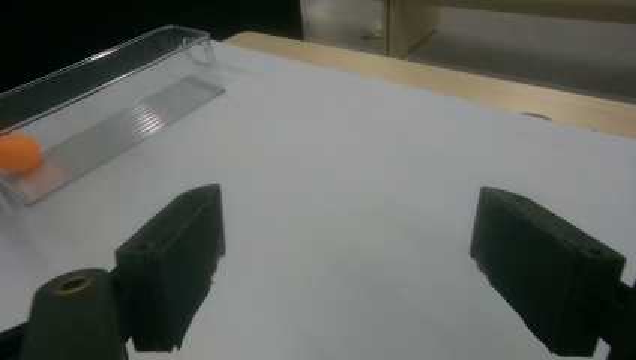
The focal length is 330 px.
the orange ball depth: 0.305 metres.
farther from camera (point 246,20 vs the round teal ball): Round teal ball not visible.
